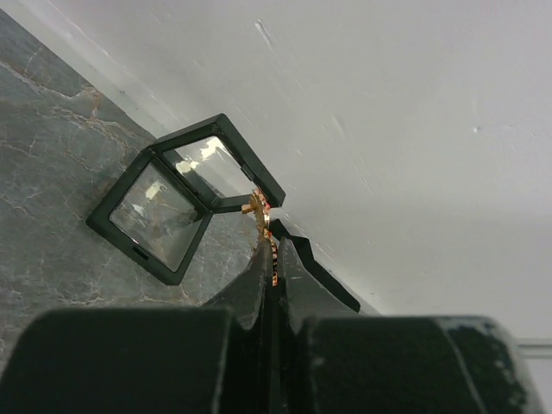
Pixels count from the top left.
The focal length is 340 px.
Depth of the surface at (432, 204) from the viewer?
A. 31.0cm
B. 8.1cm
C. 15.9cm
A
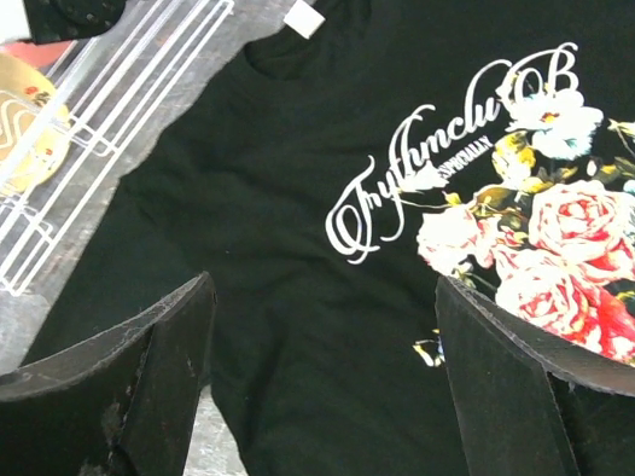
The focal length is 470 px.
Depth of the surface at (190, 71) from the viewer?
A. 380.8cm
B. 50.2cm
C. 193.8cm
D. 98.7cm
B
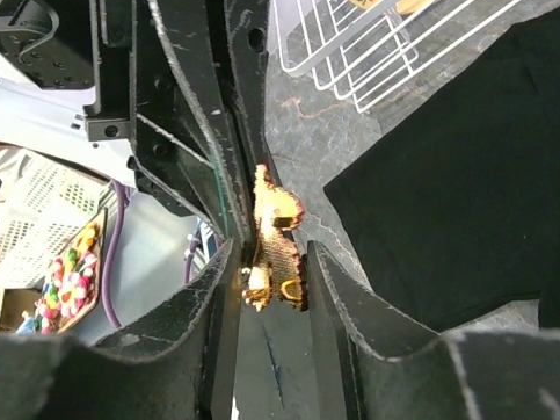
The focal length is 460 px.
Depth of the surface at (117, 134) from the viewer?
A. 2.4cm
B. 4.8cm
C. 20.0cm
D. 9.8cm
C
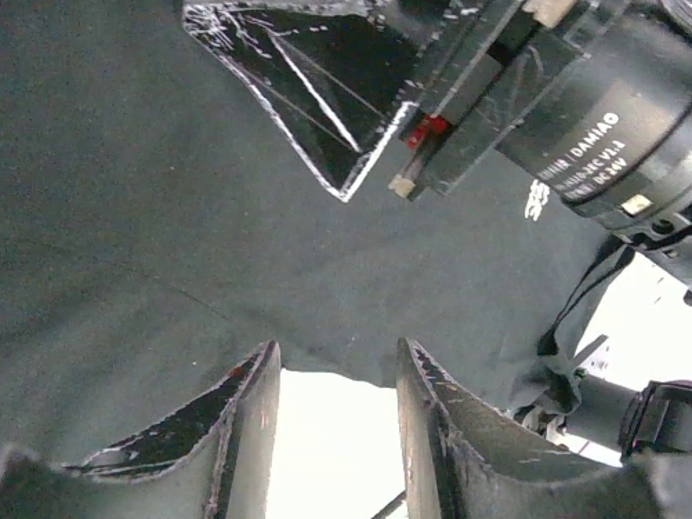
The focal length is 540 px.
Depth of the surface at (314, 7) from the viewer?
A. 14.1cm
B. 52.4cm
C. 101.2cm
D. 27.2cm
A
